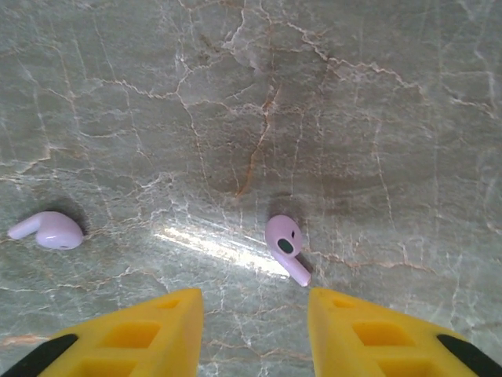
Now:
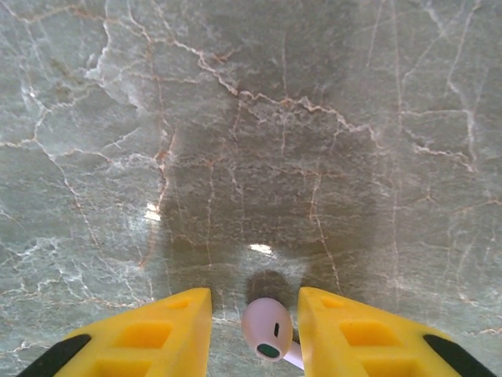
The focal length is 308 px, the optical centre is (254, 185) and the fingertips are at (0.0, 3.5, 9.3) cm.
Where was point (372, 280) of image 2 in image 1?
[418, 210]
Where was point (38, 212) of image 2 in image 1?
[165, 150]
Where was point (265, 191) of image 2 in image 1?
[340, 133]
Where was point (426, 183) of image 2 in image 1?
[459, 127]
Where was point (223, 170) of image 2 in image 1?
[311, 116]
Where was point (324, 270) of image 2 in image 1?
[380, 200]
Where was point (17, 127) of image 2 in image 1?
[166, 83]
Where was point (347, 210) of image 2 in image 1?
[400, 148]
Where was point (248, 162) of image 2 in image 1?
[329, 111]
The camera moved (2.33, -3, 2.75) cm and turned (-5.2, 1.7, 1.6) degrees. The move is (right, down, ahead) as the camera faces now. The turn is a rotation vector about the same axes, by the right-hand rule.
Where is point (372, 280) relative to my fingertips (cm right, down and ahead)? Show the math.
In image 1: (418, 210)
Lens distortion: small
Corrected for the turn = (418, 210) rotated by (5.2, -1.7, -1.6) degrees = (406, 177)
Shift in y = 177 - 280 = -103 px
Pixels from centre = 177 - 185 = -8 px
Depth = (focal length * move down - pixels from centre * move ahead) / shift = (308 * (-3) - (-8) * 2.75) / (-103) = (-924 - (-22)) / (-103) = -902 / (-103) = 8.8 cm
Right of the camera = (x - centre x) * depth / focal length = (372 - 254) * 8.8 / 308 = 3.4 cm
Down from the camera = (y - centre y) * depth / focal length = (280 - 185) * 8.8 / 308 = 2.7 cm
From the fingertips = (right, down, depth) - fingertips = (3.4, 2.7, 8.8) - (0.0, 3.5, 9.3) = (3.4, -0.8, -0.5) cm
Between the fingers? maybe
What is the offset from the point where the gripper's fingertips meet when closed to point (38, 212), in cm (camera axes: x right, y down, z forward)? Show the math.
In image 1: (165, 150)
Lens distortion: small
Corrected for the turn = (165, 150) rotated by (5.2, -1.7, -1.6) degrees = (152, 124)
Shift in x = 152 - 38 = 114 px
Pixels from centre = 152 - 254 = -102 px
Depth = (focal length * move right - pixels from centre * move ahead) / shift = (308 * 2.33 - (-102) * 2.75) / 114 = (717.64 - (-280.5)) / 114 = 998.14 / 114 = 8.8 cm
Right of the camera = (x - centre x) * depth / focal length = (38 - 254) * 8.8 / 308 = -6.2 cm
Down from the camera = (y - centre y) * depth / focal length = (212 - 185) * 8.8 / 308 = 0.8 cm
From the fingertips = (right, down, depth) - fingertips = (-6.2, 0.8, 8.8) - (0.0, 3.5, 9.3) = (-6.2, -2.7, -0.5) cm
Between the fingers? no
